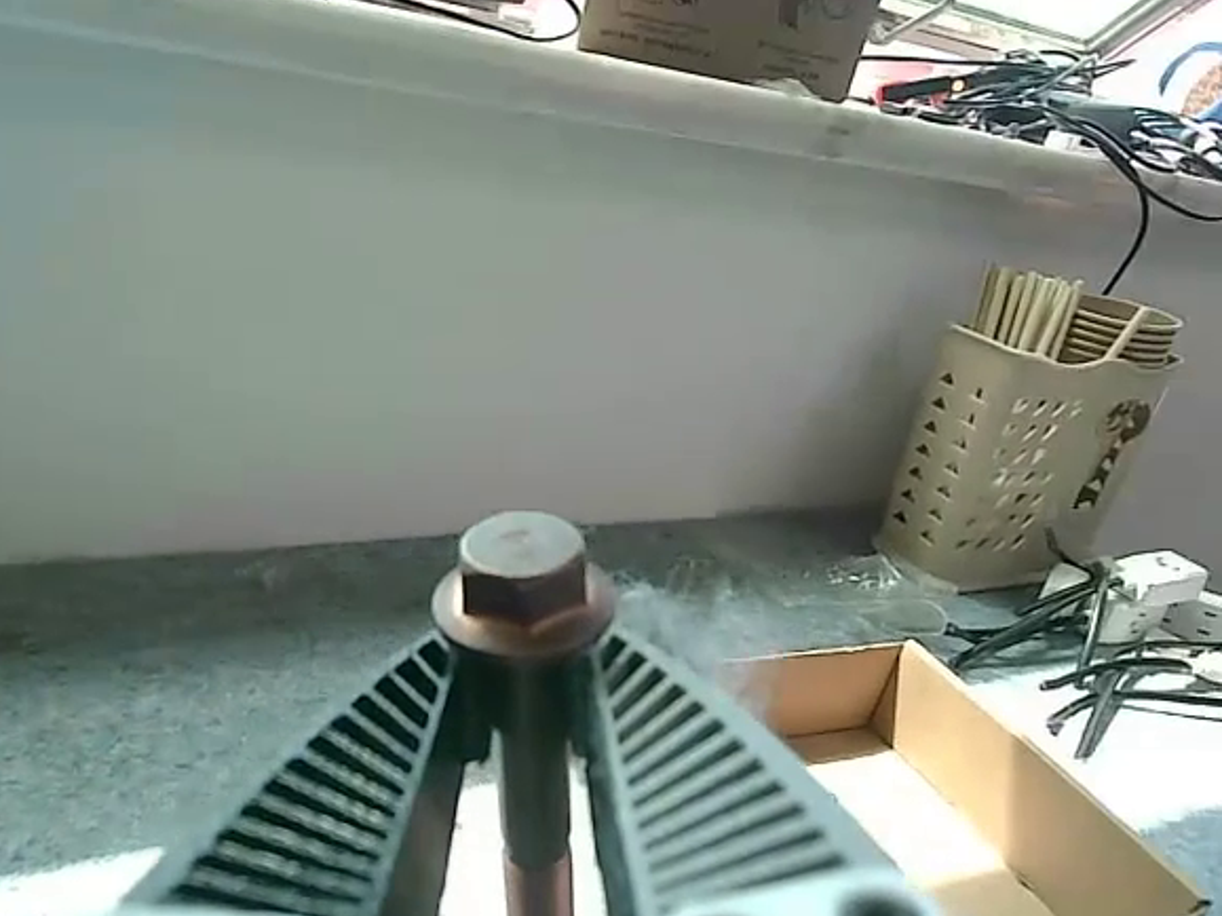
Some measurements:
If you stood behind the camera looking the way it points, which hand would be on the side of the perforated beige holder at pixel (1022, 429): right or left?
right
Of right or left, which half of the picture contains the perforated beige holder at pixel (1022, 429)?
right
